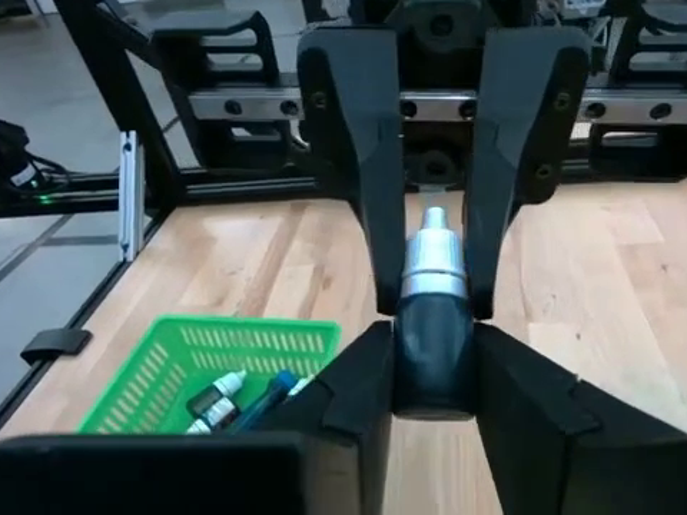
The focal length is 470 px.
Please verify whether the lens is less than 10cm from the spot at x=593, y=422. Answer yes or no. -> yes
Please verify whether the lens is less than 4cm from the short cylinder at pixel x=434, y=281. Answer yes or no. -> no
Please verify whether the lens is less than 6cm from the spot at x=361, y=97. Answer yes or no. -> no
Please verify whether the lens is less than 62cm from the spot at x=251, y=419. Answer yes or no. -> yes
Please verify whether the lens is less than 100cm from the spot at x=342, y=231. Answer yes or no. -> yes
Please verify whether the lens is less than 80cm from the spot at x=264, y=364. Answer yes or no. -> yes
